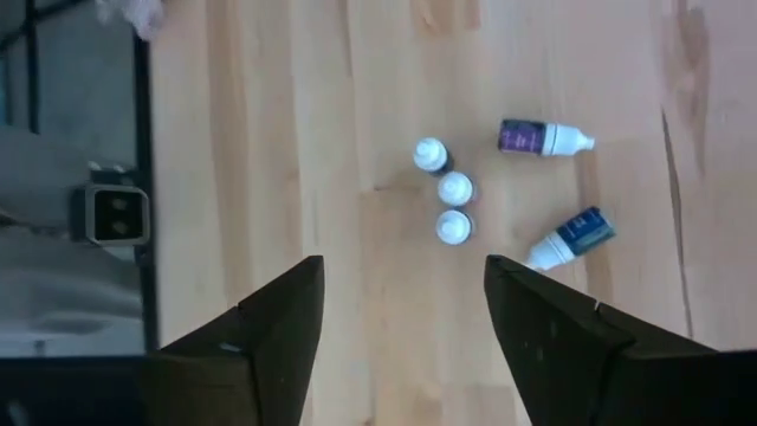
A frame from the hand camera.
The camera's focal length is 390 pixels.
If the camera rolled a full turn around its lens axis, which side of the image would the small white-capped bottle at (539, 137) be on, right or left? right
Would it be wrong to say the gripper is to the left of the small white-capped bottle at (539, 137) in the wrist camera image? no
